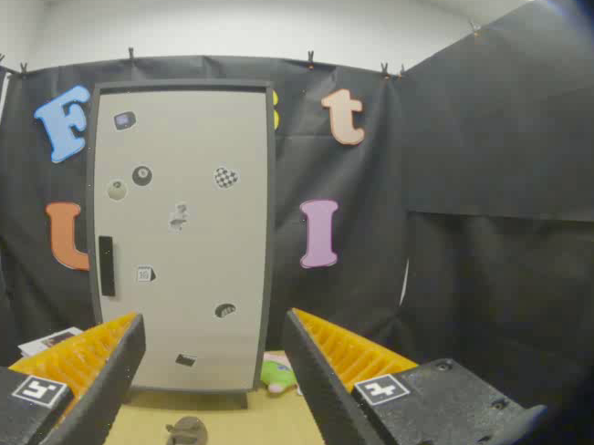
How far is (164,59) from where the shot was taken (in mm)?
997

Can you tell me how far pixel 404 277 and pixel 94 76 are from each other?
1772 millimetres

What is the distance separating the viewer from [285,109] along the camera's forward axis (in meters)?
1.20

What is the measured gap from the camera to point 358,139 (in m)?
1.29

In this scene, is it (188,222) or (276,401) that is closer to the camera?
(188,222)

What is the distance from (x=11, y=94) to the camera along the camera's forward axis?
730mm

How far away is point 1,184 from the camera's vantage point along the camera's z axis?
2.493ft

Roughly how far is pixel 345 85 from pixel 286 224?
0.81 m

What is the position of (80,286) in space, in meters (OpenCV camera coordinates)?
(-0.847, 0.330, 0.933)

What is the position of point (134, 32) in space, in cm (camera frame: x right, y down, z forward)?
(-74.1, -113.3, 102.5)

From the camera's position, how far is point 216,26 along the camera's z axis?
114.3cm

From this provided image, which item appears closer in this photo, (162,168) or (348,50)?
(162,168)

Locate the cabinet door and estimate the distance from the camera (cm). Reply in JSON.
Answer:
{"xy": [198, 252], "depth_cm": 53.5}

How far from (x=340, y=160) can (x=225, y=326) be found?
98.6cm

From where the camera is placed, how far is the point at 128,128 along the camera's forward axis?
0.46m

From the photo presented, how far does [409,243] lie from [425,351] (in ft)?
1.90

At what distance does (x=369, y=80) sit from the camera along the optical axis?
1298mm

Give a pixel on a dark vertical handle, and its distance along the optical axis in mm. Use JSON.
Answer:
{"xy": [105, 266], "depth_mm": 474}

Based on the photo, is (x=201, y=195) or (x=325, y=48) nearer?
(x=201, y=195)

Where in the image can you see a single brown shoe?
(186, 444)
